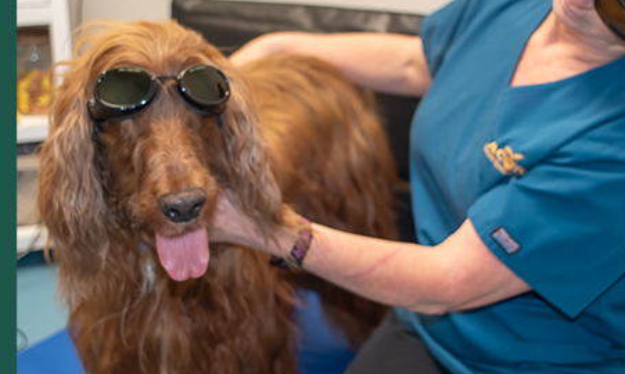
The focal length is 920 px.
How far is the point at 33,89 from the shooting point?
13.4ft

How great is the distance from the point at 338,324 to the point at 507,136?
116 centimetres

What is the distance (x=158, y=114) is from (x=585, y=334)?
108 cm

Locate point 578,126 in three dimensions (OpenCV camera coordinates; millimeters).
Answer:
(554, -127, 1889)

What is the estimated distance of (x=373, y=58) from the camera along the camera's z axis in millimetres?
2682

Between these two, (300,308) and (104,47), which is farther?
(300,308)

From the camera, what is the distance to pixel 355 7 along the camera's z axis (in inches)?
128

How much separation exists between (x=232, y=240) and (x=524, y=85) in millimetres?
742

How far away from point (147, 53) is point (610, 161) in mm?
949

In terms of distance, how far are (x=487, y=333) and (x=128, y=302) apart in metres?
0.83

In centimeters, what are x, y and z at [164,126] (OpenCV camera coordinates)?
(-28, -11, 178)

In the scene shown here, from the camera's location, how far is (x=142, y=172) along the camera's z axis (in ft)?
5.86

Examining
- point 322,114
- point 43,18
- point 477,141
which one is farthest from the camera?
point 43,18

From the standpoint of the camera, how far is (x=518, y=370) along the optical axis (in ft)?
6.85

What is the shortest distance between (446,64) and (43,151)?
101cm

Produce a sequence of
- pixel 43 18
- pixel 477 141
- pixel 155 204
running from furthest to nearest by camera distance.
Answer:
1. pixel 43 18
2. pixel 477 141
3. pixel 155 204

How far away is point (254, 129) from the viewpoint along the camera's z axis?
75.2 inches

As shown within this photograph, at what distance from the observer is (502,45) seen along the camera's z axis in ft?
7.21

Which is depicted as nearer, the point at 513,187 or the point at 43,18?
the point at 513,187

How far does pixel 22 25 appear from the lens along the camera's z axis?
3.93 m

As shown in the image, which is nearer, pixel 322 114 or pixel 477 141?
pixel 477 141

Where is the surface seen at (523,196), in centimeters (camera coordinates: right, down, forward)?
(44, 2, 189)

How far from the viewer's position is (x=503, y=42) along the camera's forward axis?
86.7 inches
